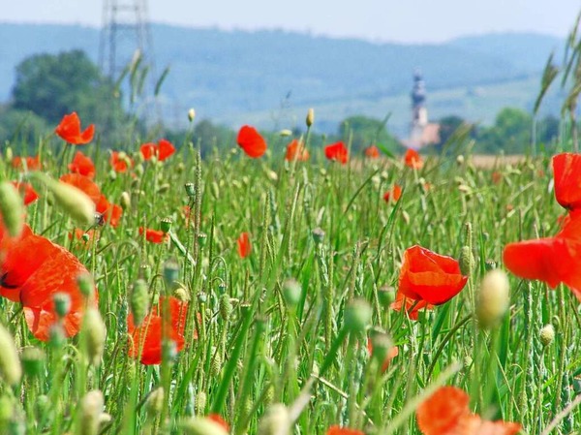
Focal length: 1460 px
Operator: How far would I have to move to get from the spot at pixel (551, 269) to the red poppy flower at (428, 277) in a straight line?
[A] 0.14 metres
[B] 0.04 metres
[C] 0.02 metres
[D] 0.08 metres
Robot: A
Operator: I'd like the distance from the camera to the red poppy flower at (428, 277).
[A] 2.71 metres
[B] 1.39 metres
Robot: B
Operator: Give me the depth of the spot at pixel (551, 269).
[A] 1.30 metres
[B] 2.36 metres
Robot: A
